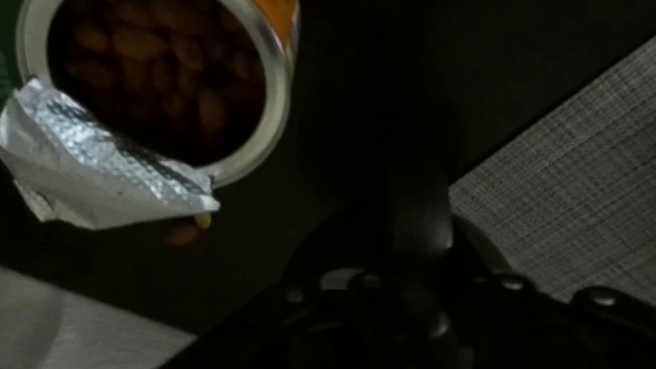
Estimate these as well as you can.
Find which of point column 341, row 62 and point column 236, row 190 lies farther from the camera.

point column 236, row 190

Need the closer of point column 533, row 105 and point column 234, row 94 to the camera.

point column 234, row 94

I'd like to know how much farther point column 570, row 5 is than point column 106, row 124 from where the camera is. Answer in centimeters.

3.1

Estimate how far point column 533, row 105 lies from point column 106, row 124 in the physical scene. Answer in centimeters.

17.7

